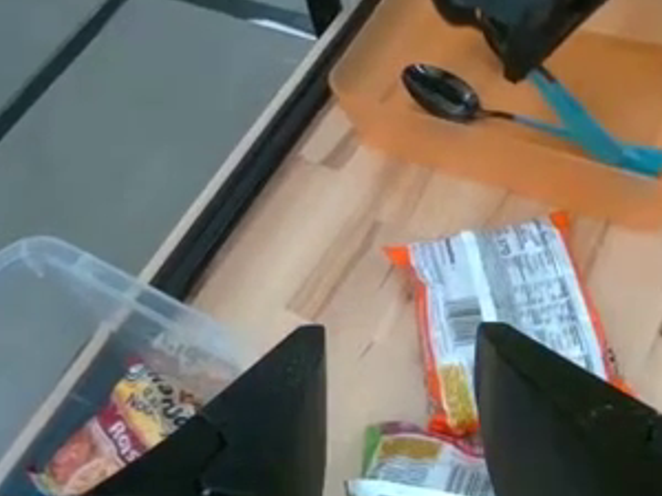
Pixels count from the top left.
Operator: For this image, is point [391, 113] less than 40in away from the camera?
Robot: Yes.
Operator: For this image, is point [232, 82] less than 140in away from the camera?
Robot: Yes.
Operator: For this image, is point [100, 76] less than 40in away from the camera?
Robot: No.
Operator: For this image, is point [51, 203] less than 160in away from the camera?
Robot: Yes.
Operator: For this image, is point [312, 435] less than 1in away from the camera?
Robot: No.
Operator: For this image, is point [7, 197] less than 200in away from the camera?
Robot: Yes.
